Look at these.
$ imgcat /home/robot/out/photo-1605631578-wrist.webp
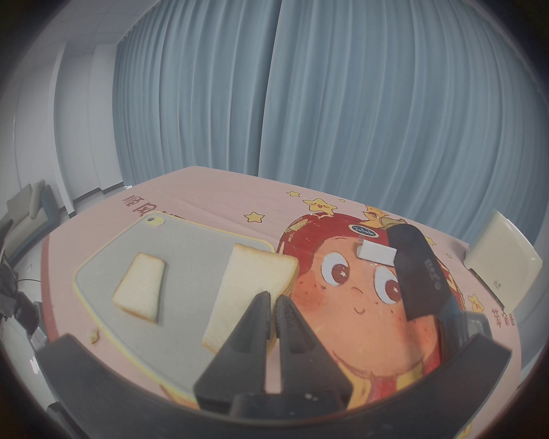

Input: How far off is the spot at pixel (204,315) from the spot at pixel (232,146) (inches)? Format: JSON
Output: {"answer_in": 43.1}
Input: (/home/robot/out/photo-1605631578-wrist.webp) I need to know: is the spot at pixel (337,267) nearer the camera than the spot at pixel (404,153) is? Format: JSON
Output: {"answer": true}
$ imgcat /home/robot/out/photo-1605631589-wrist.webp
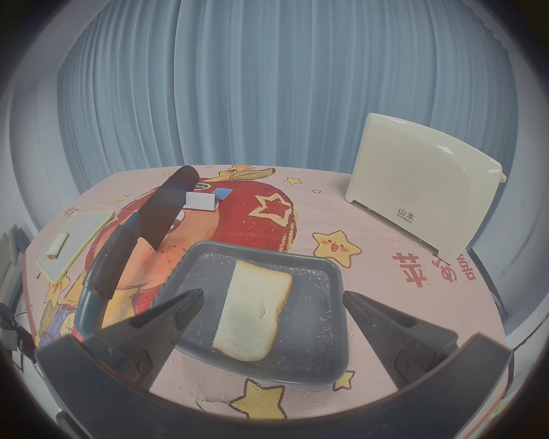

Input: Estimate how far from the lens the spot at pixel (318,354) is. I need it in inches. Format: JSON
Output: {"answer_in": 3.2}
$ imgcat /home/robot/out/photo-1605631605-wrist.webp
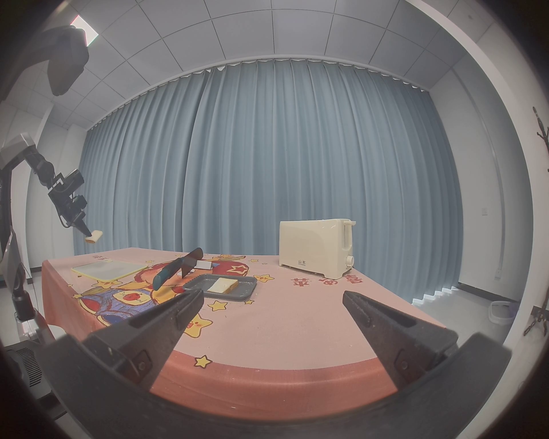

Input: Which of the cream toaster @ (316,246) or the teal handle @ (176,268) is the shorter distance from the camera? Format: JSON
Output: {"answer": "teal handle"}
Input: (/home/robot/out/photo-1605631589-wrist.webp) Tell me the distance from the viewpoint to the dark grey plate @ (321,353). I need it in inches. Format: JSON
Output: {"answer_in": 3.2}
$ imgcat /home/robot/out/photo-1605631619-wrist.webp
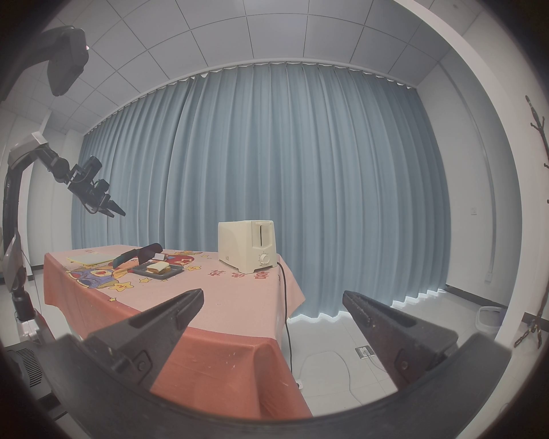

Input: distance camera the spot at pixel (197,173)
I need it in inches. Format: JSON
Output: {"answer_in": 52.1}
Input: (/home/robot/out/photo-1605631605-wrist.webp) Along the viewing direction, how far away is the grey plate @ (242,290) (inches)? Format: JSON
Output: {"answer_in": 12.1}
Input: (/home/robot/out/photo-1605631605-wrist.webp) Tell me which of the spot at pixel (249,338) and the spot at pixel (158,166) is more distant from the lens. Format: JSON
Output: {"answer": "spot at pixel (158,166)"}
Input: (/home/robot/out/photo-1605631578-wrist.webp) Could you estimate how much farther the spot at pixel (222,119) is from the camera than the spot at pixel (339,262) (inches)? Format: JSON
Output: {"answer_in": 29.0}
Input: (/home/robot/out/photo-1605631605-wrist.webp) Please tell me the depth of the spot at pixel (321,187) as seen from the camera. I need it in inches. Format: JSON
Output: {"answer_in": 46.7}
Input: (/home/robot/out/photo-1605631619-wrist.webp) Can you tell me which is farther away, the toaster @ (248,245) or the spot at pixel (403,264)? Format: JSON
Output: {"answer": "spot at pixel (403,264)"}
